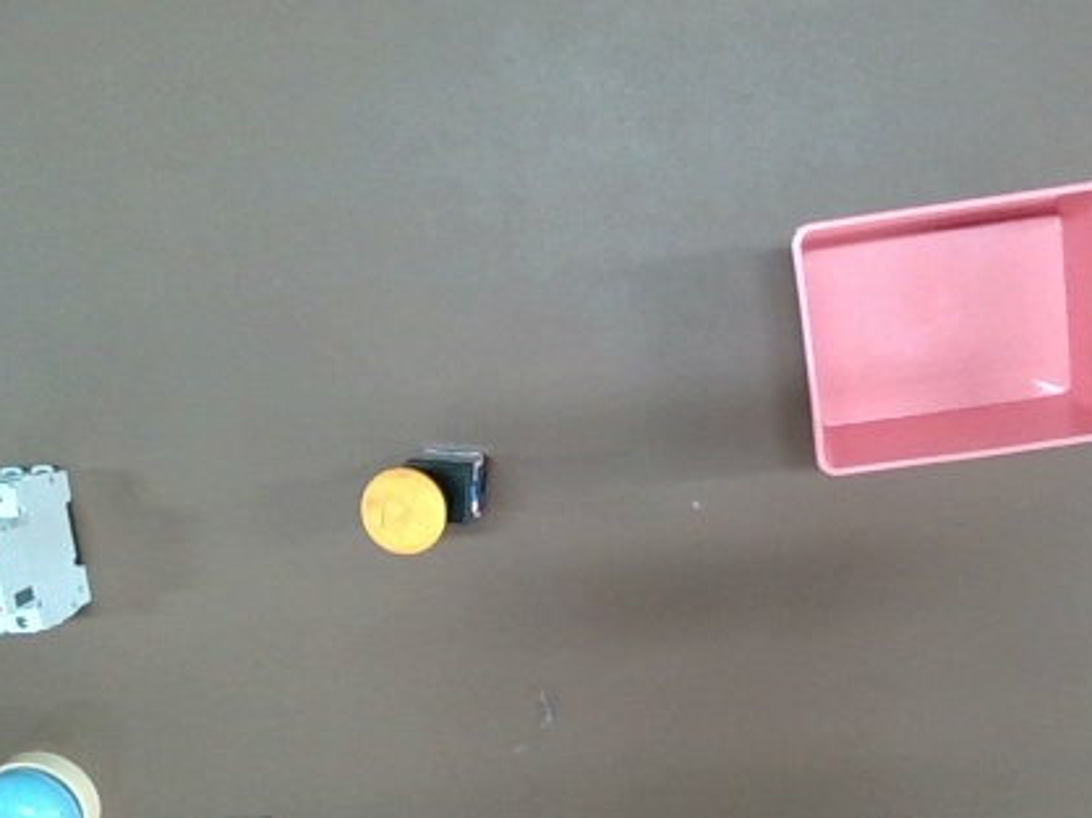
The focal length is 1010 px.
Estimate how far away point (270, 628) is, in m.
0.542
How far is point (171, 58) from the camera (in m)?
0.482
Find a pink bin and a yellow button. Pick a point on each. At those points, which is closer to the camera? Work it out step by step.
Pink bin: pixel (973, 330), depth ≈ 49.6 cm
Yellow button: pixel (403, 508), depth ≈ 41.2 cm
Comparison: 41.2 < 49.6
Closer to the camera: yellow button
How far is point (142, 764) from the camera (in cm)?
56.3
